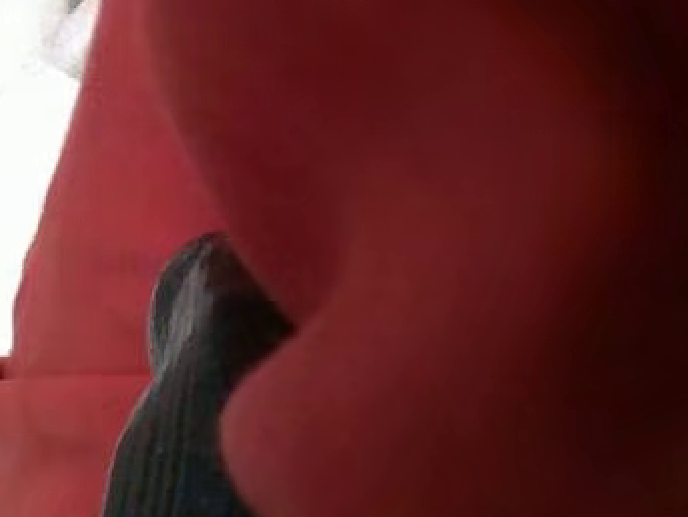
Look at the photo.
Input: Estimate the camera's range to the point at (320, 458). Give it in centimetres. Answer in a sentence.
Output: The point at (320, 458) sits 6.8 centimetres from the camera.
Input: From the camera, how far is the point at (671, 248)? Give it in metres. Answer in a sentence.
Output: The distance from the camera to the point at (671, 248) is 0.078 metres.
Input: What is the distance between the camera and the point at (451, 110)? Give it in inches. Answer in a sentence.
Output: The camera is separated from the point at (451, 110) by 3.1 inches.
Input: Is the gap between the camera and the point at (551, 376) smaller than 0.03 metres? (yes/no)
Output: no
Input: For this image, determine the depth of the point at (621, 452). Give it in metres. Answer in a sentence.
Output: Measured from the camera, the point at (621, 452) is 0.078 metres away.
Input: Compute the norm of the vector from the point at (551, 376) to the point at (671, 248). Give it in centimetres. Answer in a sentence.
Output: The direct distance between the point at (551, 376) and the point at (671, 248) works out to 1.6 centimetres.
